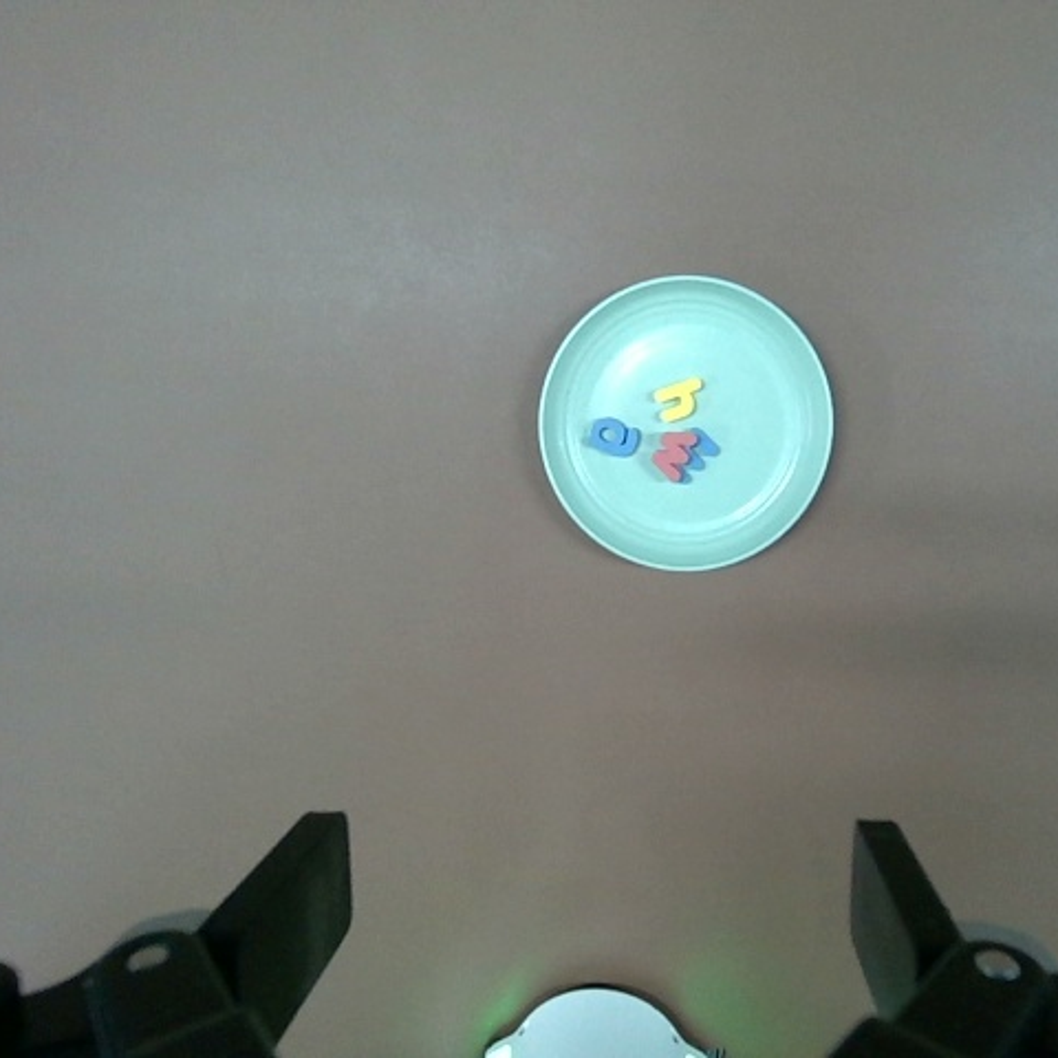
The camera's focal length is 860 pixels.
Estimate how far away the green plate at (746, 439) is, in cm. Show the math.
Real size ≈ 19.9 cm
Edge pixels: (583, 527), (790, 320)
Size in pixels = √((790 - 583)² + (527 - 320)²) = 293 px
Depth = focal length × real size / size in pixels = 860 × 19.9 / 293 = 58.4 cm
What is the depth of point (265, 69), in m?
0.564
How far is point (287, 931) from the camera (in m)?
0.125
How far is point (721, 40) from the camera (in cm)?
55.5
